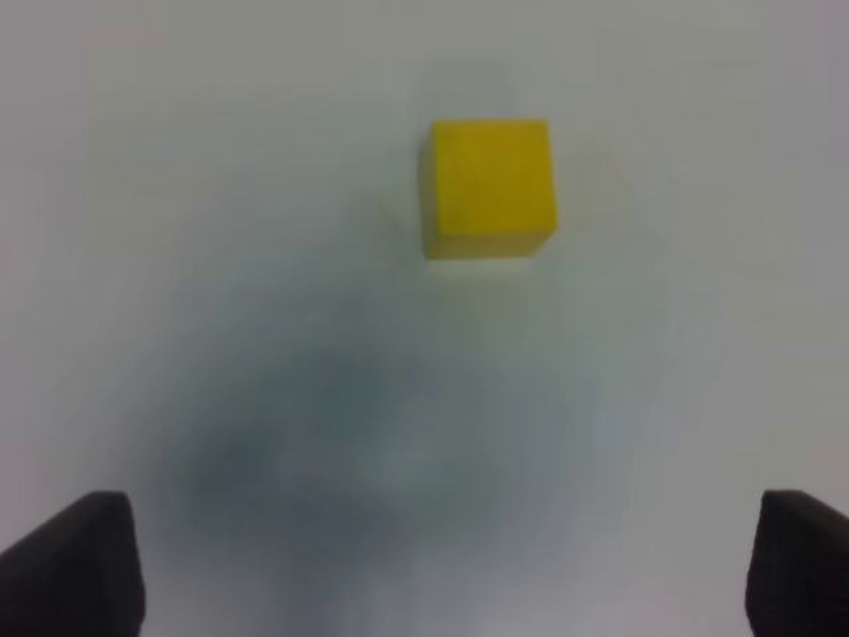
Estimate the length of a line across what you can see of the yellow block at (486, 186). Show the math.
Real size ~ 4.7 cm
Edge pixels: (484, 118), (490, 257)
Size in the image = sqrt((490 - 484)**2 + (257 - 118)**2) = 139 px
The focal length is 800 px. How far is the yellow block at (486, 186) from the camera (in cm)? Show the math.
Depth = focal length * real size / size in the image = 800 * 4.7 / 139 = 27.1 cm
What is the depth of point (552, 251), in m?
0.287
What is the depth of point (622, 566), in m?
0.277
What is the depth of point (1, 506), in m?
0.252
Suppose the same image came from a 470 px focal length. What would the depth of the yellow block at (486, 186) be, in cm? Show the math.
Depth = focal length * real size / size in the image = 470 * 4.7 / 139 = 15.9 cm
